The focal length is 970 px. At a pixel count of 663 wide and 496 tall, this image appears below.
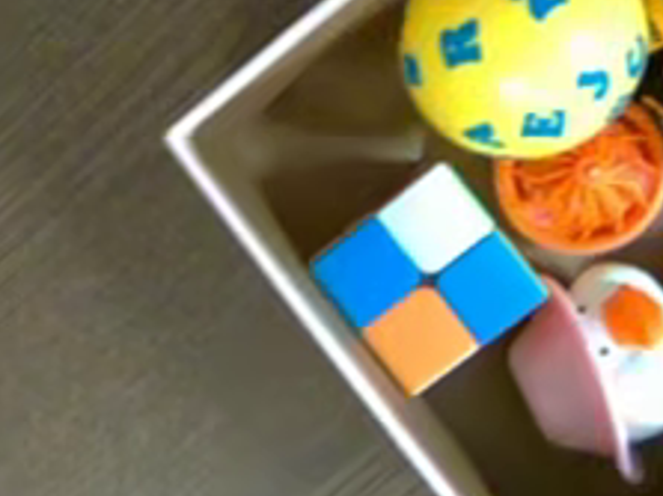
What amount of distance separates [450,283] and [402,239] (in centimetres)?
1.9

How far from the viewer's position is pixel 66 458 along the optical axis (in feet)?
1.144

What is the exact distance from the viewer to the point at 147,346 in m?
0.344

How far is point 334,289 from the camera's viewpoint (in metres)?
0.286

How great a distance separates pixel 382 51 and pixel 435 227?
0.251 feet

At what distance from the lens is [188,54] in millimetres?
334

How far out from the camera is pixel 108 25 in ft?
1.096

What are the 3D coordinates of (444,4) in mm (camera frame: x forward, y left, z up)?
(256, -29, 64)

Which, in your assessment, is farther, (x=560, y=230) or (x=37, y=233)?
(x=37, y=233)

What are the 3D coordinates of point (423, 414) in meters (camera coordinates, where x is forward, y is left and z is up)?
(0.309, -0.027, -0.052)

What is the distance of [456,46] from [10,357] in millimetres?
199

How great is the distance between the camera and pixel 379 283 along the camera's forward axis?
0.286m

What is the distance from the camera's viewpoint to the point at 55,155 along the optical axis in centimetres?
33.9

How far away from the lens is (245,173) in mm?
327

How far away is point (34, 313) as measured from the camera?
0.344 metres

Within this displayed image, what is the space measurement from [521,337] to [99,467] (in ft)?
0.517

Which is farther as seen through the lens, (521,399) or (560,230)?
(521,399)

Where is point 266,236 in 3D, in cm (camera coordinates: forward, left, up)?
(26.1, 1.8, 0.3)

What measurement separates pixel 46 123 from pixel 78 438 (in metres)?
0.115

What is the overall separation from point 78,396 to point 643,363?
7.49 inches
